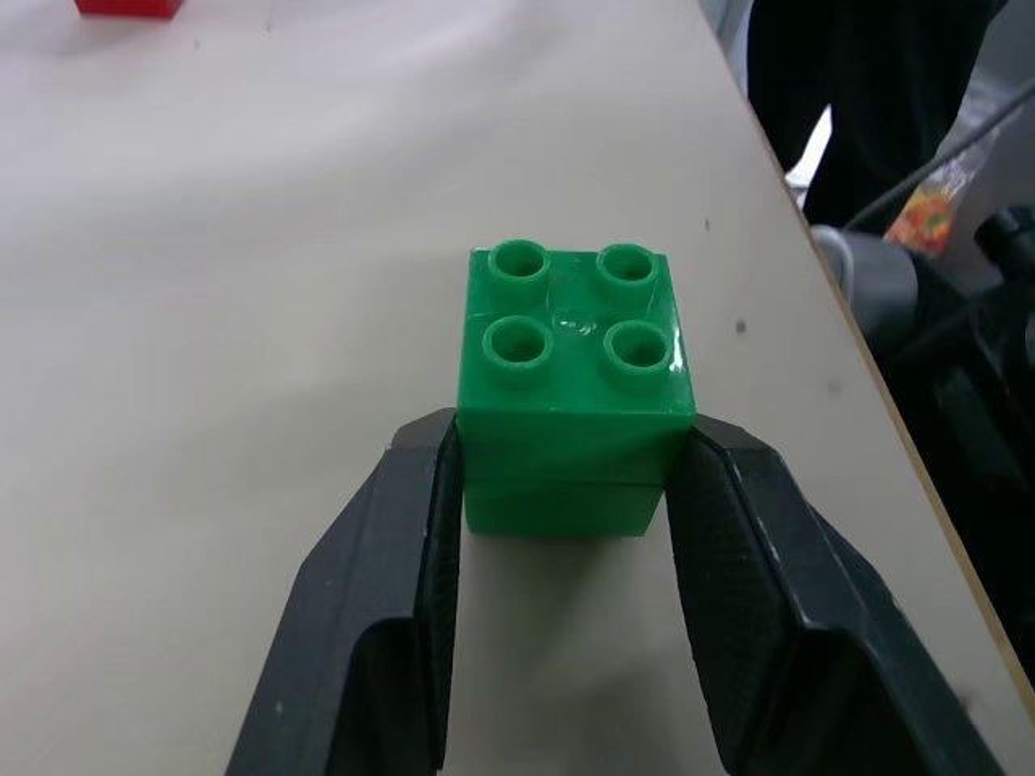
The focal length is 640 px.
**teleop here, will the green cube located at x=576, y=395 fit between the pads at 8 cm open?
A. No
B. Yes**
B

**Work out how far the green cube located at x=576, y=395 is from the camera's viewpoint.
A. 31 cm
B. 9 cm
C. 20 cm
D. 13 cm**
B

